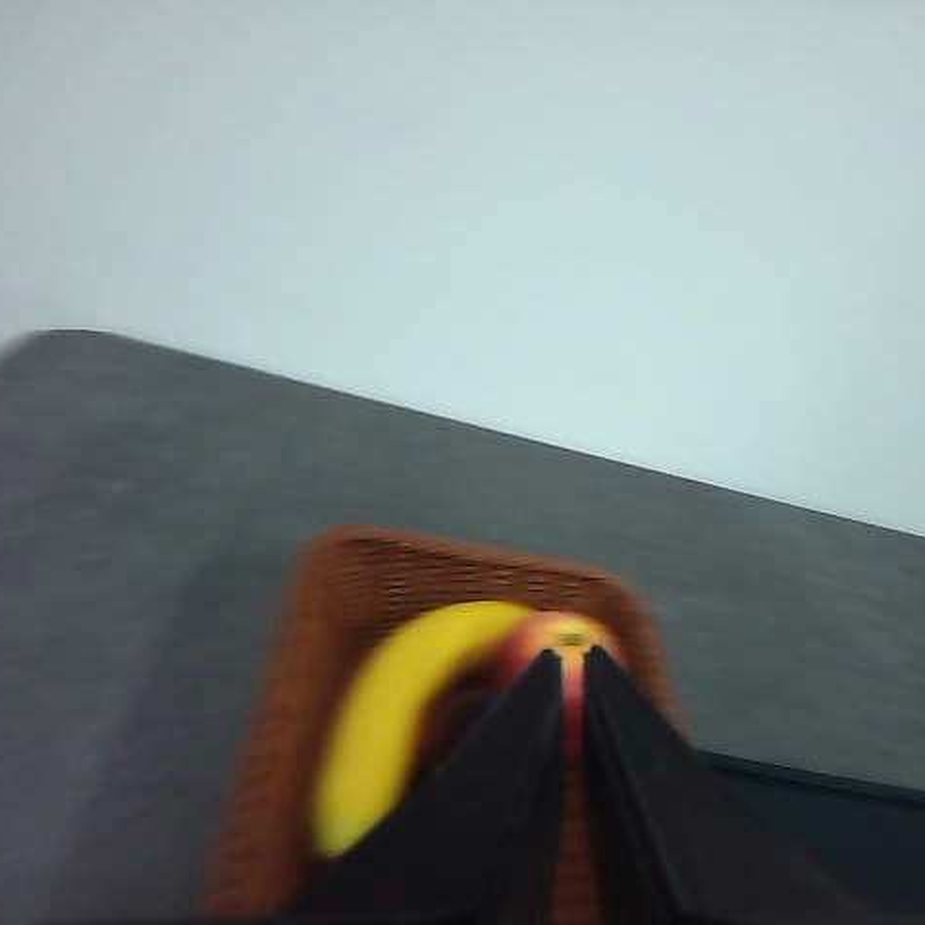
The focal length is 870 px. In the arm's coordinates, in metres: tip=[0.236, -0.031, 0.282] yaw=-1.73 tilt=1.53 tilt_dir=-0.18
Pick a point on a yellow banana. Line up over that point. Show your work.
Yellow banana: pixel (440, 644)
Spot straight below the gripper: below the picture
Gap right in the picture ~ -0.012 m
Gap up in the picture ~ 0.270 m
Picture right, in the arm's axes = (cos(yaw), sin(yaw)) = (cos(-1.73), sin(-1.73)) = (-0.159, -0.987)
Picture up, in the arm's axes = (-sin(yaw), cos(yaw)) = (0.987, -0.159)
Move = gap right * picture right + gap up * picture up = -0.012 * (-0.159, -0.987) + 0.270 * (0.987, -0.159) = (0.268, -0.031) m
Goal = tip + move = (0.236, -0.031) + (0.268, -0.031) = (0.504, -0.062) m
Distance to move = sqrt(0.268**2 + (-0.031)**2) = 0.270 m
Lined up before the move (within 0.02 m)? 0.270 >= 0.02, so no
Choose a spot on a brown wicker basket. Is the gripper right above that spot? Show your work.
Brown wicker basket: pixel (369, 579)
Spot straight below the gripper: below the picture
Gap right in the picture ~ -0.059 m
Gap up in the picture ~ 0.321 m
Picture right, in the arm's axes = (cos(yaw), sin(yaw)) = (cos(-1.73), sin(-1.73)) = (-0.159, -0.987)
Picture up, in the arm's axes = (-sin(yaw), cos(yaw)) = (0.987, -0.159)
Move = gap right * picture right + gap up * picture up = -0.059 * (-0.159, -0.987) + 0.321 * (0.987, -0.159) = (0.326, 0.007) m
Goal = tip + move = (0.236, -0.031) + (0.326, 0.007) = (0.562, -0.024) m
Distance to move = sqrt(0.326**2 + 0.007**2) = 0.326 m
Lined up (within 0.02 m)? 0.326 >= 0.02, so no
